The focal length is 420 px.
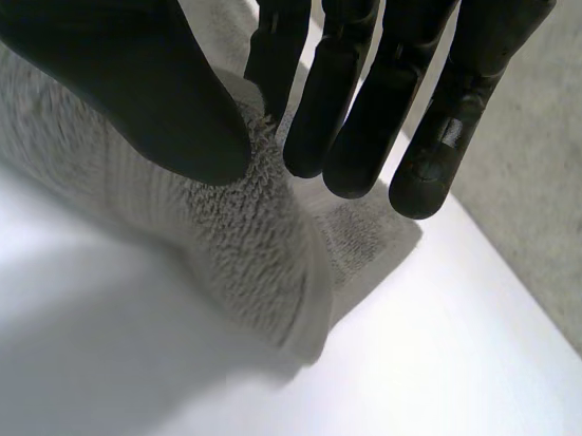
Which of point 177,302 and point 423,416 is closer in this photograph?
point 177,302

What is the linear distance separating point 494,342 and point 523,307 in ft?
0.52

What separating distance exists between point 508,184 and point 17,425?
1.982 ft

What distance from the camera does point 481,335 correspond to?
401 mm

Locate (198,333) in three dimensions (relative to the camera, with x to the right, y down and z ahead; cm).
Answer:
(-4.4, 5.4, 19.8)

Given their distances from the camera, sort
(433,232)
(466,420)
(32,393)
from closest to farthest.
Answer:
1. (32,393)
2. (466,420)
3. (433,232)

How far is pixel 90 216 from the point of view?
0.633 feet

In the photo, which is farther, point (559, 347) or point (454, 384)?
point (559, 347)

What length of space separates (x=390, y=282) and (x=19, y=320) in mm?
268

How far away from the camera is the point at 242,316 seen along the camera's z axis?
0.708 feet

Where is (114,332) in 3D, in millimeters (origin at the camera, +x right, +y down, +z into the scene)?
(-73, 47, 172)

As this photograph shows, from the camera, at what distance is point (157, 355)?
17.9cm

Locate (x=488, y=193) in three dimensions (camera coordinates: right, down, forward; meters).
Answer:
(0.284, -0.035, 0.596)

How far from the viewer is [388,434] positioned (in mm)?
244

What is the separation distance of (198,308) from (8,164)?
0.352 feet

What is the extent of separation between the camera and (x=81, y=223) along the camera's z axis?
0.19m

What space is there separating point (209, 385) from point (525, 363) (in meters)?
0.38

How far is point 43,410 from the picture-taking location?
141 millimetres

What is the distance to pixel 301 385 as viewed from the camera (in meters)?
0.22

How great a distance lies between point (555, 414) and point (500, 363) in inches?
3.36

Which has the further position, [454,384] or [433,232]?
[433,232]

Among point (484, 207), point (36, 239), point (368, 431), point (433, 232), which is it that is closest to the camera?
point (36, 239)

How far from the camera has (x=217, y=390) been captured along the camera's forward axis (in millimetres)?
188
